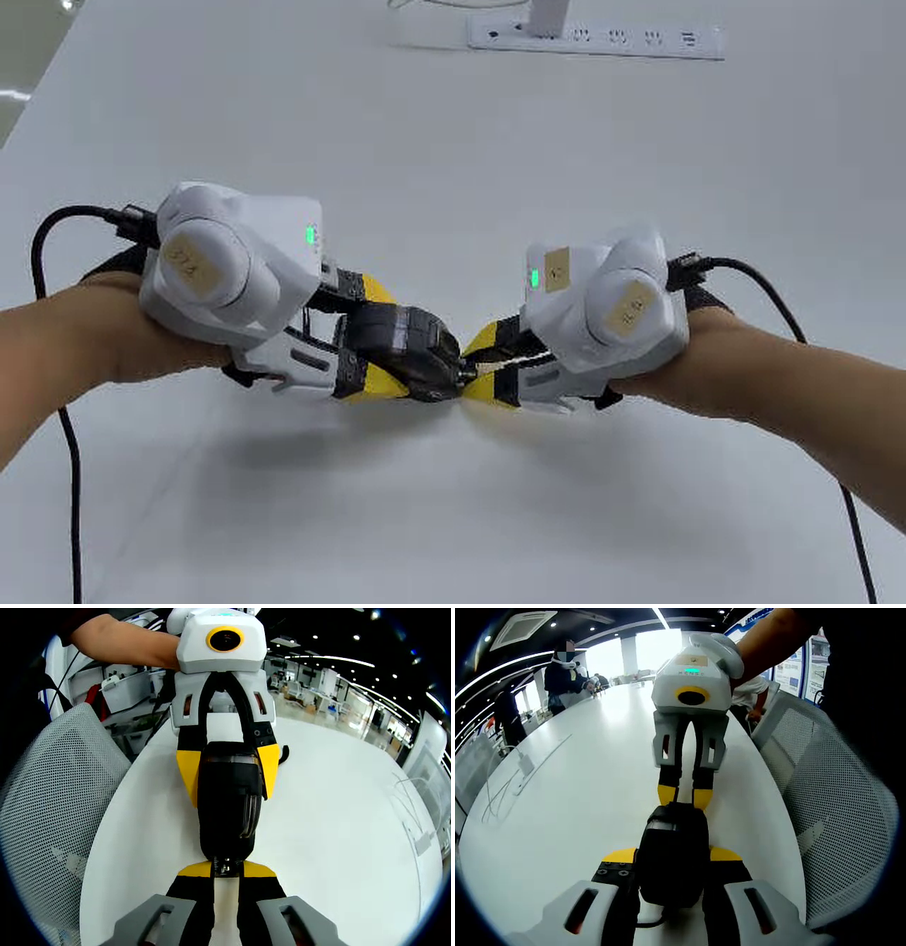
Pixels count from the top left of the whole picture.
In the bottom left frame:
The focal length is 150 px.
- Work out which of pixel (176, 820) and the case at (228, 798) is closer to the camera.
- The case at (228, 798) is in front.
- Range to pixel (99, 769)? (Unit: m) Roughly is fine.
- 0.17 metres or so.
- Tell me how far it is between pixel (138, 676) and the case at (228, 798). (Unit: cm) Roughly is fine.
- approx 127 centimetres
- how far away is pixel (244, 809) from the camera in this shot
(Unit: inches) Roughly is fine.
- About 4 inches.
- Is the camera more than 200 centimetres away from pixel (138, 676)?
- No
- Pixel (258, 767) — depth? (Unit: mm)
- Pixel (258, 767) sits about 100 millimetres away.
